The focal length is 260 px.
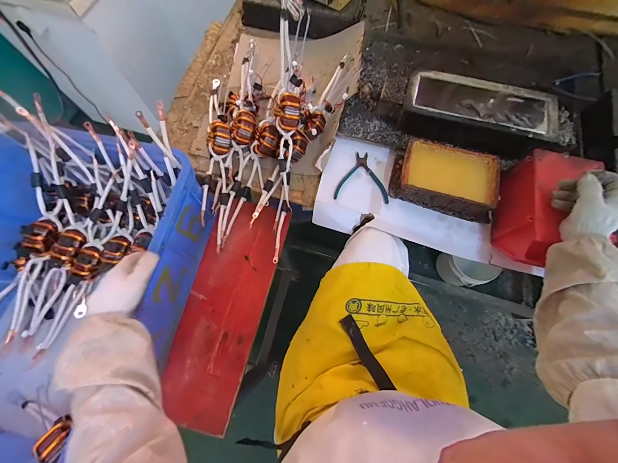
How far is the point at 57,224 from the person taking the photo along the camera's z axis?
568mm

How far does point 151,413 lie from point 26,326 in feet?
1.526

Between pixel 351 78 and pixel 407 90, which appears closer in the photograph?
pixel 407 90

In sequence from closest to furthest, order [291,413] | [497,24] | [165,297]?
[291,413] < [165,297] < [497,24]

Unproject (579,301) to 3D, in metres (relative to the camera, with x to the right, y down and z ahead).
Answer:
(0.396, 0.102, 0.383)

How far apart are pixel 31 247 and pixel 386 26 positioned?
110.5 centimetres

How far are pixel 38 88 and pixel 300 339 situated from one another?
1.658m

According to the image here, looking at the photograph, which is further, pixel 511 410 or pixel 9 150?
pixel 511 410

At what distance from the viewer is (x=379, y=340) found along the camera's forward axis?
1.579 feet

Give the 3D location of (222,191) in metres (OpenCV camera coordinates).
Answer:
(-0.210, -0.097, 0.639)

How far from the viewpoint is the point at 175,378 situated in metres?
0.556

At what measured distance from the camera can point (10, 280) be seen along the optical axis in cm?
57.0

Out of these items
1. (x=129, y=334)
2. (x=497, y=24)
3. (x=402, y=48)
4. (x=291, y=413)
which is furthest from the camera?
(x=497, y=24)

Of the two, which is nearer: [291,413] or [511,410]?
[291,413]

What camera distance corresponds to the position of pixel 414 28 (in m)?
0.846

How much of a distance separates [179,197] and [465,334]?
4.486ft

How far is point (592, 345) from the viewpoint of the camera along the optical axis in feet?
1.110

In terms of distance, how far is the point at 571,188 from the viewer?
0.465m

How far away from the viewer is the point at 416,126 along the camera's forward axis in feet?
2.149

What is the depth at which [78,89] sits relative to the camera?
119.2 cm

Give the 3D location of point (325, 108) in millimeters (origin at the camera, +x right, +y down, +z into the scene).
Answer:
(43, -316, 673)

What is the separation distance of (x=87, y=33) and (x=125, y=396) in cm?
128.4

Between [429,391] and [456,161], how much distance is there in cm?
47.6
